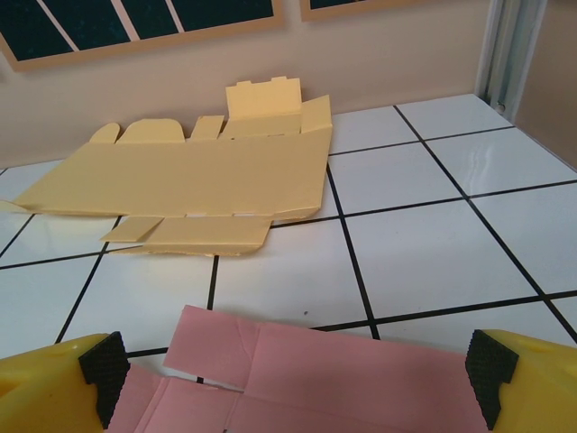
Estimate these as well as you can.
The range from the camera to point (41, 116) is 458 mm.
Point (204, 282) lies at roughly 251 mm from the camera.
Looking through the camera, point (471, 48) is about 436 mm away.
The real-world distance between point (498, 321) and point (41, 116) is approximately 545 mm.
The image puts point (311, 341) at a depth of 201 mm.
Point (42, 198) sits 365 mm from the camera.
